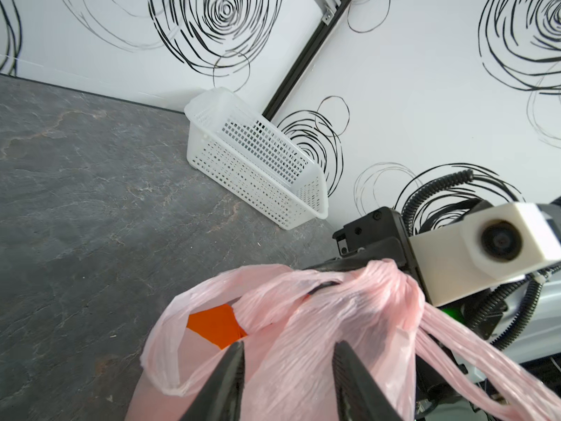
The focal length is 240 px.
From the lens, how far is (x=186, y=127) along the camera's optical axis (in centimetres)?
58.6

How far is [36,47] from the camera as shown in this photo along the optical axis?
1.323 feet

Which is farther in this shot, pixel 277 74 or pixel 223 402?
pixel 277 74

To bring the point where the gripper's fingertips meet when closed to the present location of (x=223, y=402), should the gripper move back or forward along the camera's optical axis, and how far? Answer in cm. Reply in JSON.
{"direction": "back", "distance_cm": 2.8}

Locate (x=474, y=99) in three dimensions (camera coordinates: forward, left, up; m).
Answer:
(0.568, -0.481, 0.258)

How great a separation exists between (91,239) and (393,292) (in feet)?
1.131

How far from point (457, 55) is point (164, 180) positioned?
73.6 centimetres

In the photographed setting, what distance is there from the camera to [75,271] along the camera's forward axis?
0.892 ft

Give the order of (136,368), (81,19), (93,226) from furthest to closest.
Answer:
(81,19), (93,226), (136,368)

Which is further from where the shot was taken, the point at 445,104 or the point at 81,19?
the point at 445,104

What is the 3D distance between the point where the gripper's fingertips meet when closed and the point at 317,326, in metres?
0.035

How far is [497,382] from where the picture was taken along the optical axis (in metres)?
0.118

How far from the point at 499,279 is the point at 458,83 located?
65.4 centimetres

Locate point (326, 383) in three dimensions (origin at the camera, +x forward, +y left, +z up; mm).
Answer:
(112, -22, -78)

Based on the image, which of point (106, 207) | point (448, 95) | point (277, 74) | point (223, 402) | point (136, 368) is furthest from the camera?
point (277, 74)

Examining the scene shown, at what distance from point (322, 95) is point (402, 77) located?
24.1cm

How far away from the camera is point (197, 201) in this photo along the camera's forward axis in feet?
1.499

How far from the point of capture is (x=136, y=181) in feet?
1.306

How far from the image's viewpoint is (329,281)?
0.134 meters

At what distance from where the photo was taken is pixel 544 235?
11.2cm

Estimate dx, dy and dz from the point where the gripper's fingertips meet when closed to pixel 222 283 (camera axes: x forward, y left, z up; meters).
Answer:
(0.050, 0.039, 0.010)

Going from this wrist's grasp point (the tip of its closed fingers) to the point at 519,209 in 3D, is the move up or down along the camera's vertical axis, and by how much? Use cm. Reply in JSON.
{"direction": "up", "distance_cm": 5.2}

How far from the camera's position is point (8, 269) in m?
0.240

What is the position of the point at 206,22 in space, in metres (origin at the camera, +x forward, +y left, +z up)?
(0.535, 0.163, 0.392)

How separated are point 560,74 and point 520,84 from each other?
0.063 m

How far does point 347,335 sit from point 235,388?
6.8 cm
